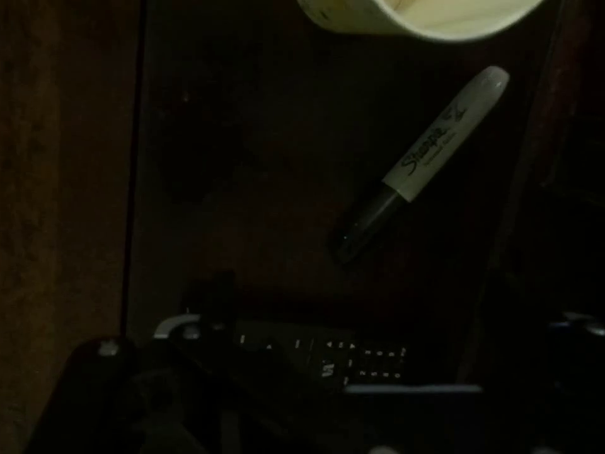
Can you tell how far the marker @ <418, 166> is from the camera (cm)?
25.6 cm.
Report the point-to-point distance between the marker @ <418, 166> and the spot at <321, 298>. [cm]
9.7 cm.
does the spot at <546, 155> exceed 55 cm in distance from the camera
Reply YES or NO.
NO.
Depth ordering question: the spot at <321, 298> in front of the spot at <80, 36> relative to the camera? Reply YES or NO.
NO.
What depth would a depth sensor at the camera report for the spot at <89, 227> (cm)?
24.9 cm.
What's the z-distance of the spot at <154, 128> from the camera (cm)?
23.8 cm.
